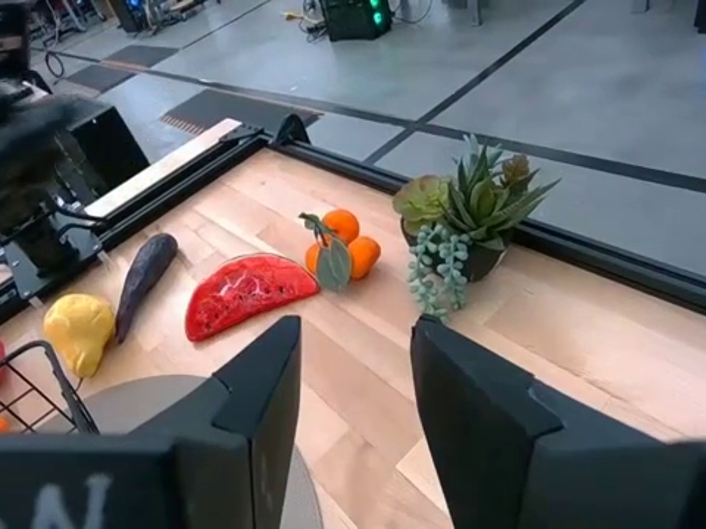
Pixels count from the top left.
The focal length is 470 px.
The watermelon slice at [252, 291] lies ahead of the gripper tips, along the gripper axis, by 37.0 centimetres.
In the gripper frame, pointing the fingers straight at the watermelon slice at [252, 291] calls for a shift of 8.1 centimetres left and 15.3 centimetres down.
